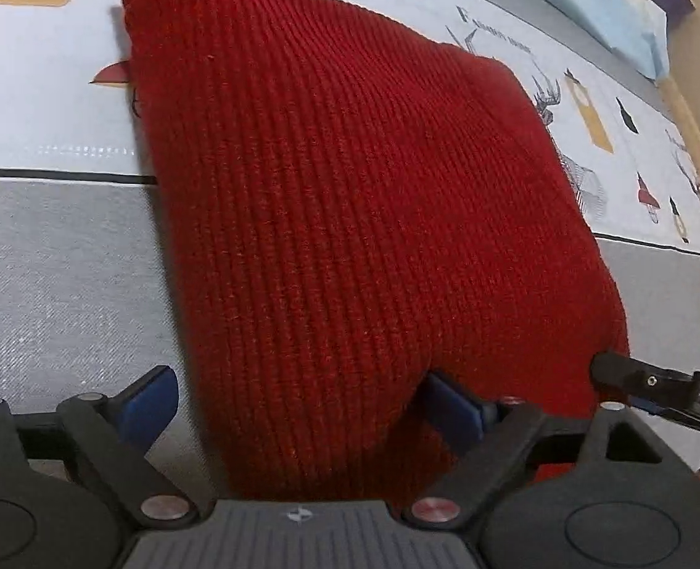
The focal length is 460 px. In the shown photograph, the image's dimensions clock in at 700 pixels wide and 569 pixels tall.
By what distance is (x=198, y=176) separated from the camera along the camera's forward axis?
6.22 inches

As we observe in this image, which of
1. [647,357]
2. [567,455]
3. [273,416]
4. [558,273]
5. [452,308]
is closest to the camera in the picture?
[567,455]

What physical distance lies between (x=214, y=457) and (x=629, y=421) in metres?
0.167

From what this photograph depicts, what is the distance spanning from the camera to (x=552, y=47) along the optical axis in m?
0.537

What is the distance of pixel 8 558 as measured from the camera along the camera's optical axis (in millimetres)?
40

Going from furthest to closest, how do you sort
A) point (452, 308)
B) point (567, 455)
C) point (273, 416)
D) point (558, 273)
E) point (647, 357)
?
1. point (647, 357)
2. point (558, 273)
3. point (452, 308)
4. point (273, 416)
5. point (567, 455)

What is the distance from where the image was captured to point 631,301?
16.59 inches

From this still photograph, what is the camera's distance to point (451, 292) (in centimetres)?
16.4

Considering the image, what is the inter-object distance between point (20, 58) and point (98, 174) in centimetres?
9.6

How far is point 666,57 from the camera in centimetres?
78.3

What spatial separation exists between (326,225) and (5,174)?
160 mm

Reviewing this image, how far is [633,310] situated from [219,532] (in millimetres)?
482

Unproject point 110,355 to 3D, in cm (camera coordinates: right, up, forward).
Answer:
(-10.3, -3.2, 17.9)

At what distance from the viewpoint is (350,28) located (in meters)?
0.203

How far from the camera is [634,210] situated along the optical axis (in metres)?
0.497

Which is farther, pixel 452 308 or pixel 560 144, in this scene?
pixel 560 144

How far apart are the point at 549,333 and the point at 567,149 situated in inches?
12.93

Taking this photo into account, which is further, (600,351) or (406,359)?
(600,351)

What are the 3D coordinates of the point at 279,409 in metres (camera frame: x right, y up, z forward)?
(-0.021, -0.039, 0.138)

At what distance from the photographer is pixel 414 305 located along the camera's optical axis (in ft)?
0.507

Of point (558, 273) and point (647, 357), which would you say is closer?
point (558, 273)

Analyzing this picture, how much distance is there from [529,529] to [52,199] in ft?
0.724

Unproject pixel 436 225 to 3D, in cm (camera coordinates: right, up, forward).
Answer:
(3.3, 2.2, 17.1)
